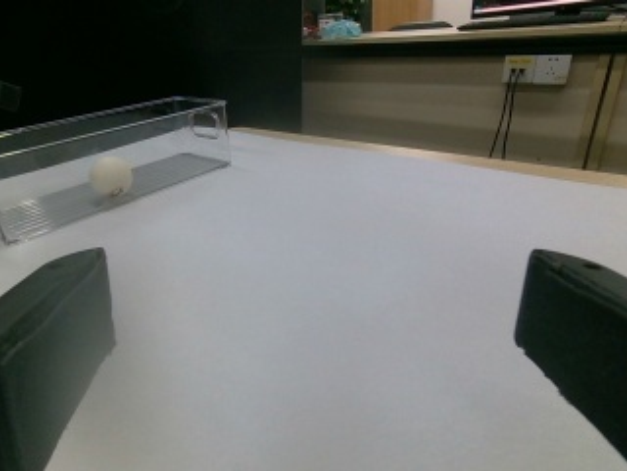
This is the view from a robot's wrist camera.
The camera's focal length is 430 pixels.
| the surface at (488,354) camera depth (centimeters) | 20.7 |
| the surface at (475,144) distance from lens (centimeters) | 156.5 |
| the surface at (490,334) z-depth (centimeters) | 21.9 |
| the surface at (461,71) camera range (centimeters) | 150.0 |
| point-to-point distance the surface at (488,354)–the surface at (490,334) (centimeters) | 1.5 |
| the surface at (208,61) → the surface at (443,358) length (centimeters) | 98.6 |
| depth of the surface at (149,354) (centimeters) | 21.3 |
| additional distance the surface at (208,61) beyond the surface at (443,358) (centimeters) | 80.3 |
